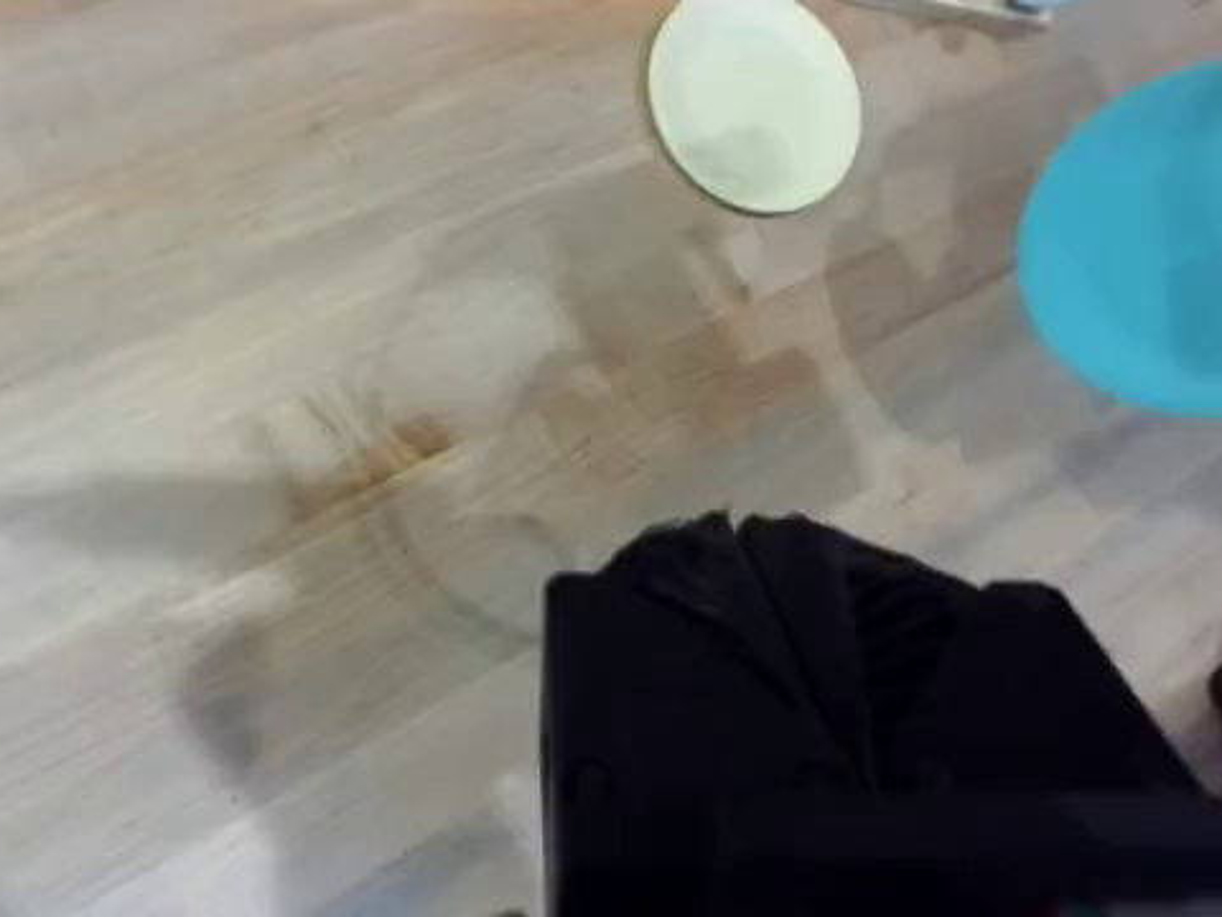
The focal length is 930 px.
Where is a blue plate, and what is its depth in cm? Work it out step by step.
Location: (1195, 179)
Opposite edges: (1181, 72), (1181, 413)
Size in the image = 413 - 72 = 341 px
True size: about 11.1 cm
Distance from the camera = focal length * true size / size in the image = 930 * 11.1 / 341 = 30.3 cm
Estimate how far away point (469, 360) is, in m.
0.401
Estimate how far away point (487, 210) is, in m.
0.411
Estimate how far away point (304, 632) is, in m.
0.369
